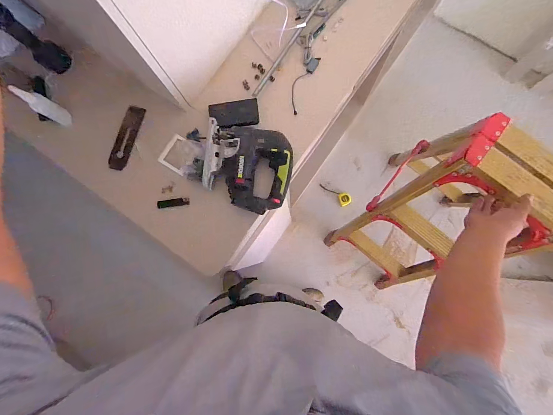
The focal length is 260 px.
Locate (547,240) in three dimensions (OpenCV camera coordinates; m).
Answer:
(0.662, 0.081, 0.641)

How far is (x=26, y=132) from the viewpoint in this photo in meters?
0.71

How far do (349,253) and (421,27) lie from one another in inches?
61.72

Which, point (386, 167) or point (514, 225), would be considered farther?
point (386, 167)

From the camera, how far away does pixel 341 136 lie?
60.52 inches

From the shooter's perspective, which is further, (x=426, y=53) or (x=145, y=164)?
(x=426, y=53)

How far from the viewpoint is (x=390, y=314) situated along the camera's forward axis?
150.8 centimetres

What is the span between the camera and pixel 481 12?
5.024 feet

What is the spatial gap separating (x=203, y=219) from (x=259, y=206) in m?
0.23

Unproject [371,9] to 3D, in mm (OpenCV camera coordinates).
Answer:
(268, -558, 740)

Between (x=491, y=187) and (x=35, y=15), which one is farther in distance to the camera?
(x=35, y=15)

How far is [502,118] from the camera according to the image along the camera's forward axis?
0.63 metres

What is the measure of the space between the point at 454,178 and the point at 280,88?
0.51 m

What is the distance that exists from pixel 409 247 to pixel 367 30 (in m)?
1.15

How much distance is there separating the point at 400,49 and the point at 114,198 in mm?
1903

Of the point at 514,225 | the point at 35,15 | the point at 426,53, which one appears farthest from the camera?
the point at 426,53

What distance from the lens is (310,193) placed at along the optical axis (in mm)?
1616

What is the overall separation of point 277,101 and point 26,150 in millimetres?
682

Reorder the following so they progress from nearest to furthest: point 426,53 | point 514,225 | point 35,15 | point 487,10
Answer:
point 514,225 → point 35,15 → point 487,10 → point 426,53

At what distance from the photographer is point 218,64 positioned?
0.71 meters

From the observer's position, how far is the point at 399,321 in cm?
148.0

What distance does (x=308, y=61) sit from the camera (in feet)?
2.30

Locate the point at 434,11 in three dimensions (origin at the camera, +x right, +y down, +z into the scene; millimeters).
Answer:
(1003, -1246, 1665)
